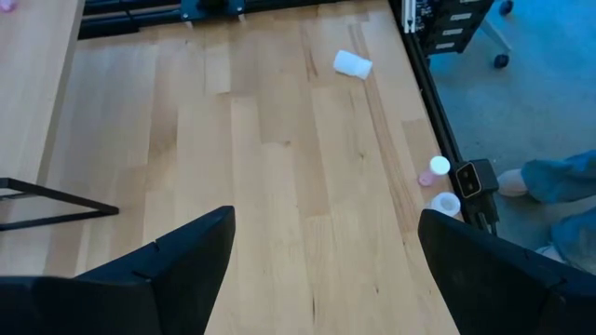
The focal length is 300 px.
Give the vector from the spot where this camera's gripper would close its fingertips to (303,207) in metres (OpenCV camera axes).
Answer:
(-0.007, 0.038, 0.343)

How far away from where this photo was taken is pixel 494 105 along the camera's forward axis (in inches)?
57.07

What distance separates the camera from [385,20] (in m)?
0.593

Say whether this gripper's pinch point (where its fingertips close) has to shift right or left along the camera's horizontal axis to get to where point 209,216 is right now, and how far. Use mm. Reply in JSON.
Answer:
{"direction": "left", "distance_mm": 39}

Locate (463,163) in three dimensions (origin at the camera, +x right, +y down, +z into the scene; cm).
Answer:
(23.9, -1.0, 44.1)

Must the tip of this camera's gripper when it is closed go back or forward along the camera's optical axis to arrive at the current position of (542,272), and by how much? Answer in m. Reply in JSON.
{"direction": "back", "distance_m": 0.050}

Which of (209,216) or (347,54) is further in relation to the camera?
(347,54)

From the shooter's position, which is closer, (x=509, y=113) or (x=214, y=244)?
(x=214, y=244)

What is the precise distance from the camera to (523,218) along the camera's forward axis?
123.6cm

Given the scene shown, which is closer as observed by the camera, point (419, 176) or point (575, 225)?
point (419, 176)

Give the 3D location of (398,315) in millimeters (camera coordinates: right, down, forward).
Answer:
(127, 191, 391)

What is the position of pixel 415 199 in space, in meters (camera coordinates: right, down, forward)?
(0.172, 0.044, 0.450)

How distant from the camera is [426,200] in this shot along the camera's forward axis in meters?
0.449

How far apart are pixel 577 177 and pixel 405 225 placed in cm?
92.8

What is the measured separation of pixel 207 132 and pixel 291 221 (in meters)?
0.211

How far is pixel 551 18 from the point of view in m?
1.661

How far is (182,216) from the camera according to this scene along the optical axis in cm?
45.5

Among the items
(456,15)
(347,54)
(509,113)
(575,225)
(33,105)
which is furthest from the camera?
(509,113)

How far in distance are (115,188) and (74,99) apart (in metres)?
0.212

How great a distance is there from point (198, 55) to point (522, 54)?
1730 mm

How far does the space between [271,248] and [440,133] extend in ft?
1.071

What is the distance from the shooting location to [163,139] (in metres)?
0.507

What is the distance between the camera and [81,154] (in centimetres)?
50.3

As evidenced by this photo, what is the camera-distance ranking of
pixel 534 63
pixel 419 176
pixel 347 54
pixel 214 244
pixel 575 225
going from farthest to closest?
pixel 534 63 → pixel 575 225 → pixel 347 54 → pixel 419 176 → pixel 214 244

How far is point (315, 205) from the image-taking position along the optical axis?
0.453 meters

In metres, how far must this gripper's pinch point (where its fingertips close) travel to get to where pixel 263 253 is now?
0.340

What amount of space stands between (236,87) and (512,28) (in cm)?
180.1
